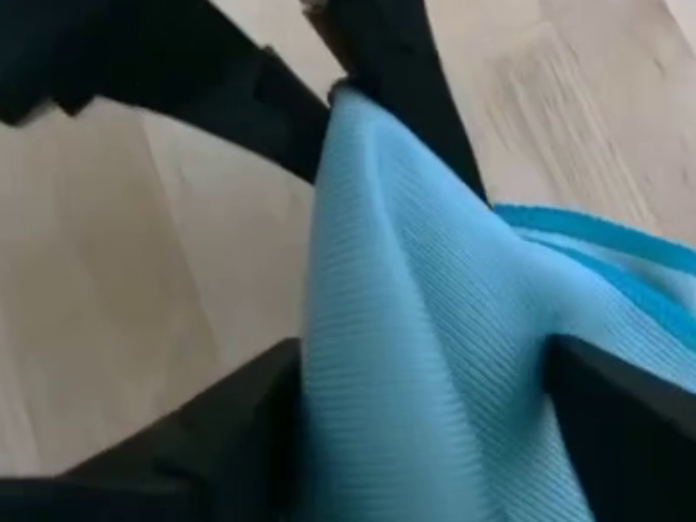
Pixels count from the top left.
> Distance of pixel (510, 419) from the lens? Tell me briefly.
99 mm.
> Which is the more faraway one, pixel (492, 108) or pixel (516, 317)? Answer in a sentence.
I think pixel (492, 108).
> Please tell me the depth of pixel (469, 292) as seen from the camera. Tell me briefly.
Around 99 mm.
> Depth to pixel (491, 465), please. Tell me briefly.
Approximately 97 mm.
> Pick the nearer of pixel (611, 306) and pixel (79, 142). Answer in a sentence.
Pixel (611, 306) is closer.
> Please compute the straight-line distance between pixel (516, 317) and pixel (469, 292). Answer in a sentence.
They're about 11 mm apart.
> Taking depth into account, what's the distance between pixel (510, 419) and pixel (79, 142)? Tell me briefly.
Approximately 138 mm.
